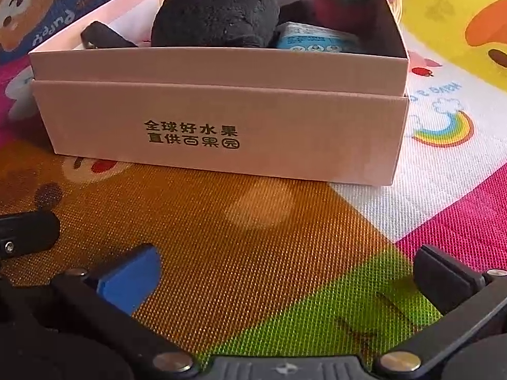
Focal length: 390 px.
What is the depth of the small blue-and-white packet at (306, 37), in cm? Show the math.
True size ≈ 4.9 cm
Endpoints: (277, 35), (358, 42)
Apparent size = √((358 - 277)² + (42 - 35)²) = 81 px
Distance = focal length × true size / apparent size = 390 × 4.9 / 81 = 23.6 cm
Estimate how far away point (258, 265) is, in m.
0.156
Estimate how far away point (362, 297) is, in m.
0.144
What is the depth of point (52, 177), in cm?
19.6
